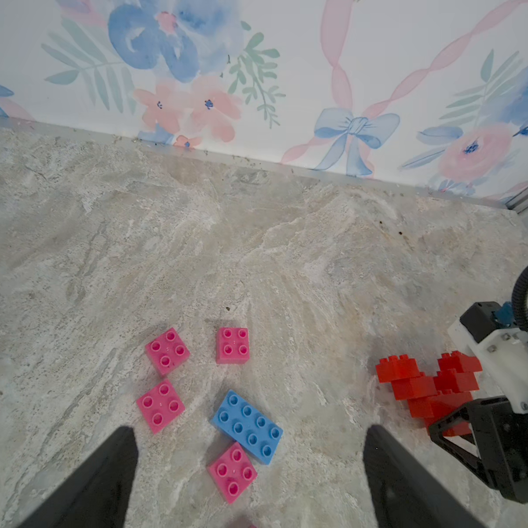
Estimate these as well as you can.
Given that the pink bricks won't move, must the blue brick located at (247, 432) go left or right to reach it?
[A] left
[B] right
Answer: [A]
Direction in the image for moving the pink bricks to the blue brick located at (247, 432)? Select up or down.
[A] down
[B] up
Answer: [A]
